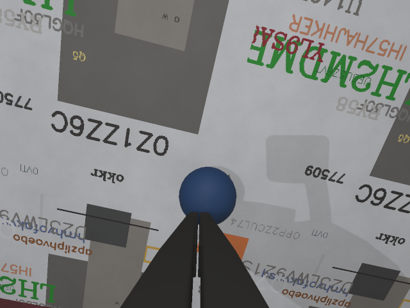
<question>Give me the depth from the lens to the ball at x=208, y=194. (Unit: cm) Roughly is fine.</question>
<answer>11cm</answer>
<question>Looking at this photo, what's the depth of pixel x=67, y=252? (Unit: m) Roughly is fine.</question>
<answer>0.17m</answer>
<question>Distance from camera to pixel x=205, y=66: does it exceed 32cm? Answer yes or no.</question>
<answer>no</answer>
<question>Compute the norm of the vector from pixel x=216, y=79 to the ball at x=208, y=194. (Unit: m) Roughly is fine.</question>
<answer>0.09m</answer>
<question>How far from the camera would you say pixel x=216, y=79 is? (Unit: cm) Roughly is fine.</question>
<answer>13cm</answer>
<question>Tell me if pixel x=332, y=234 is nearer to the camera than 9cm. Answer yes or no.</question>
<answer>no</answer>
